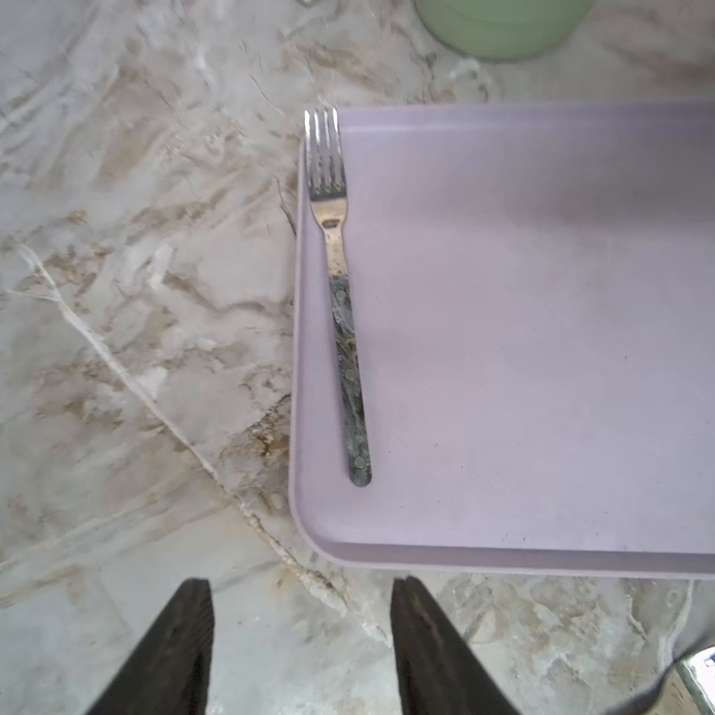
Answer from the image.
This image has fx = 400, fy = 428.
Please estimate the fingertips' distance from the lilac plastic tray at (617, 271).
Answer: approximately 263 mm
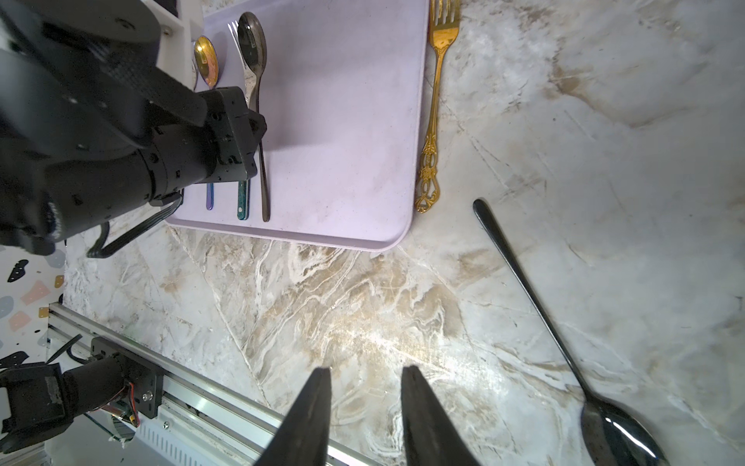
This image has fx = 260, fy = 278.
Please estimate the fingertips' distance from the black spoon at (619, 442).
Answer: approximately 189 mm
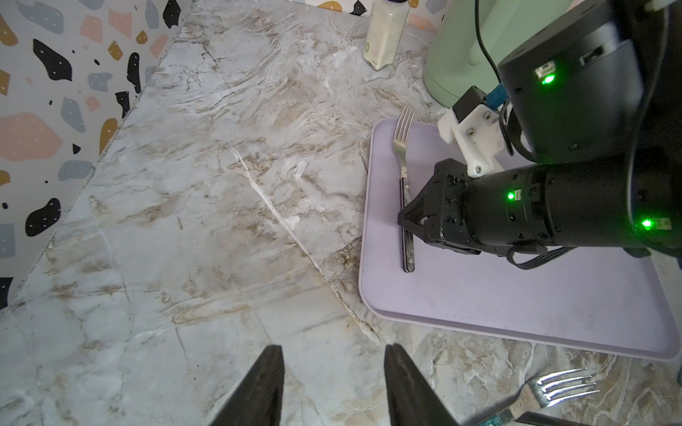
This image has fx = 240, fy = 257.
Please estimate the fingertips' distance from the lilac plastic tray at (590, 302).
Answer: approximately 364 mm
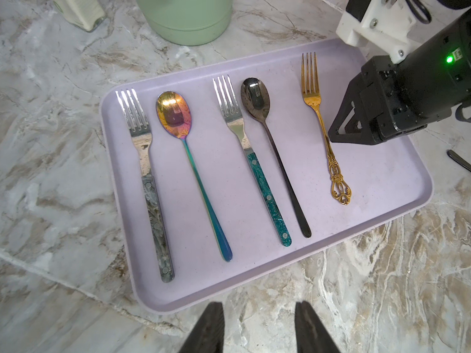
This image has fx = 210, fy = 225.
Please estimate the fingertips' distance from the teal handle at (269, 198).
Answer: approximately 160 mm
